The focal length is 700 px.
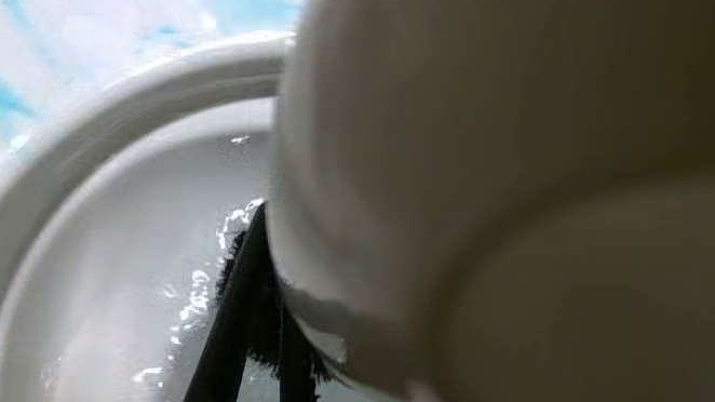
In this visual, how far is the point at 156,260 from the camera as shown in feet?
1.200

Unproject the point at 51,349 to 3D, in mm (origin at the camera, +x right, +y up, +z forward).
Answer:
(-153, -73, 331)

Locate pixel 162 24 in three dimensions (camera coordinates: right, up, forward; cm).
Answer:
(-7.1, 6.3, 25.0)

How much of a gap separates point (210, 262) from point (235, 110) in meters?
0.114

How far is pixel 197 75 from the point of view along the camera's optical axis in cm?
26.1

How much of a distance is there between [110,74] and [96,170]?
0.220 ft

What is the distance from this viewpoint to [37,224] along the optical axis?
28.7 cm

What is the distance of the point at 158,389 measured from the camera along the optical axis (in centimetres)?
38.2

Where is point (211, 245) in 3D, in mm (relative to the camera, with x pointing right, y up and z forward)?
(-84, -25, 390)

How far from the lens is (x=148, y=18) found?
9.81 inches

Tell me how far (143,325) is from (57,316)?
55 mm

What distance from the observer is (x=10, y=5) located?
0.244 m

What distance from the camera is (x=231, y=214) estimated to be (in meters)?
0.383

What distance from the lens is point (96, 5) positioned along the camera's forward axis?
0.247 m

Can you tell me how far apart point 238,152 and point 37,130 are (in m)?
0.111

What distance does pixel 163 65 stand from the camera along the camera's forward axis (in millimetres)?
250

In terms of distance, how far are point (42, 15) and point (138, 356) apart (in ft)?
0.656

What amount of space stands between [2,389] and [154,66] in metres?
0.173
